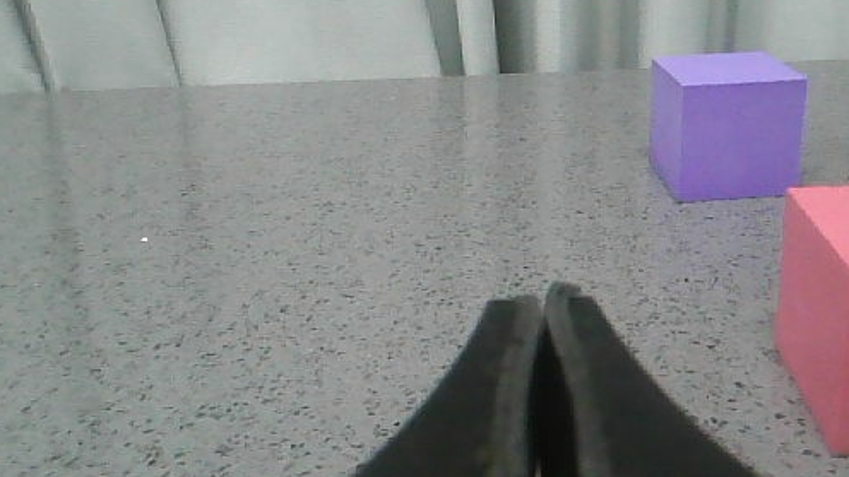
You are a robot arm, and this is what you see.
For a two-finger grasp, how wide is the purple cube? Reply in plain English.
7.8 cm, roughly.

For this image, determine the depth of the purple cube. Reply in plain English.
Its depth is about 39.8 cm.

